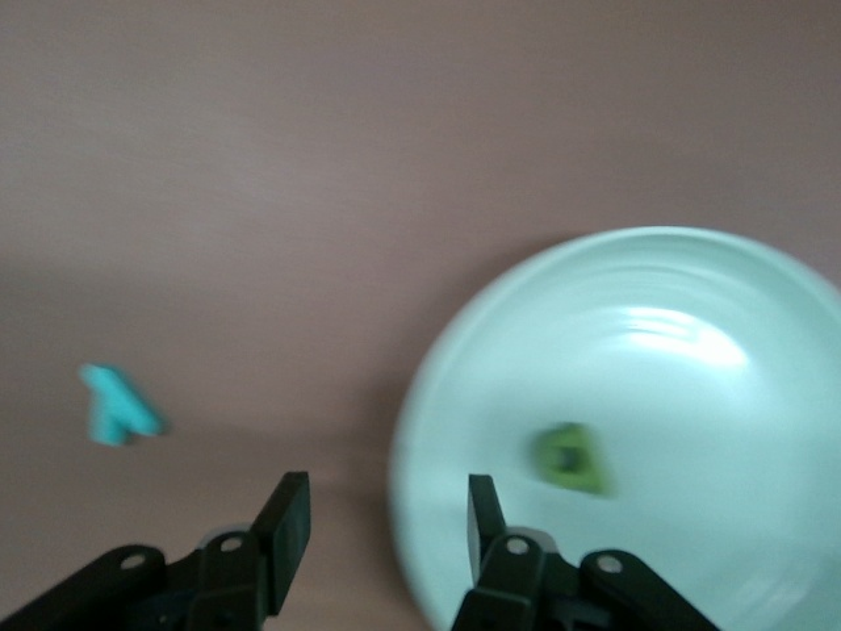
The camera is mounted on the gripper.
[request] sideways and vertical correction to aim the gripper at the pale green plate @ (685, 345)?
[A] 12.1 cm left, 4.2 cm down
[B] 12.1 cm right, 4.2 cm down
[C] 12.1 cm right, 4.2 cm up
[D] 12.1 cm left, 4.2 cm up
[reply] [C] 12.1 cm right, 4.2 cm up
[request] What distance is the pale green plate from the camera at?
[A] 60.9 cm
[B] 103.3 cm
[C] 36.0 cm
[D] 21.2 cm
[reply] [D] 21.2 cm
